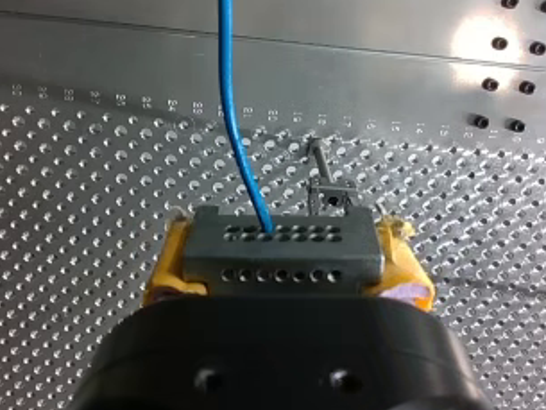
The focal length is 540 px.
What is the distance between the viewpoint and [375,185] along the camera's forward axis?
475mm

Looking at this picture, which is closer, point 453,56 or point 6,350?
point 453,56

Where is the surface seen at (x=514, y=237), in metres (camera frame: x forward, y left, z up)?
(0.493, -0.223, -0.030)

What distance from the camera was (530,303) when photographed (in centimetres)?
51.7

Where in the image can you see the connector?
(298, 231)

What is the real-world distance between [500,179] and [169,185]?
0.292 m

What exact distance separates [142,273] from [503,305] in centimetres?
34.8

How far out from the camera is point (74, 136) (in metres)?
0.463

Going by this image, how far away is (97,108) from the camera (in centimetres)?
45.4

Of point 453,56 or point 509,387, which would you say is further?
point 509,387

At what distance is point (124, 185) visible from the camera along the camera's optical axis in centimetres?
47.7

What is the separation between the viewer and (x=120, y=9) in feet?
1.398

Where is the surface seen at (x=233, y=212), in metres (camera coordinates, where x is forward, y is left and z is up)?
(0.481, 0.035, -0.006)

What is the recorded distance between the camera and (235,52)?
1.433 feet

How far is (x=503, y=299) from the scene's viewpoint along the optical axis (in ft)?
1.692

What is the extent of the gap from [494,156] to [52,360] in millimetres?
464

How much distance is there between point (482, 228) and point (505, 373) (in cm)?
16.9
